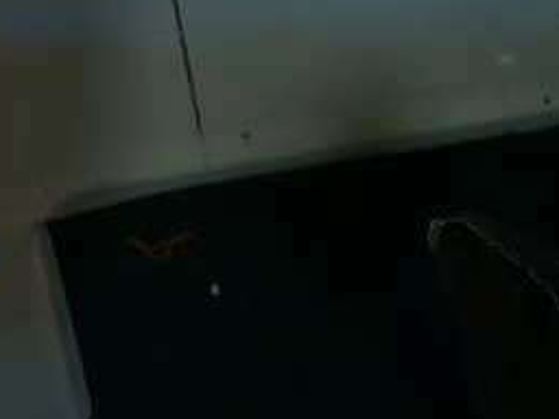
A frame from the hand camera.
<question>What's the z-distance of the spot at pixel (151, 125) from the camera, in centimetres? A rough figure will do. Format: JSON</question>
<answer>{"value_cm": 70}</answer>
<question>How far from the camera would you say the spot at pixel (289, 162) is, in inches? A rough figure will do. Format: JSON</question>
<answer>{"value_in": 27}</answer>
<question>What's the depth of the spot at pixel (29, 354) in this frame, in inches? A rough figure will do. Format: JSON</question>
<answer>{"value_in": 29}</answer>
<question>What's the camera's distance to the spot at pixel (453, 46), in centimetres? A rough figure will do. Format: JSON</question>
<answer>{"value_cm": 67}</answer>
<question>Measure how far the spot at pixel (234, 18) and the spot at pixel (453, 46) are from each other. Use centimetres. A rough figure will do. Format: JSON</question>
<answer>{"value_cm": 16}</answer>
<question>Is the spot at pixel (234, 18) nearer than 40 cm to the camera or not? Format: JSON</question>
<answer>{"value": false}</answer>
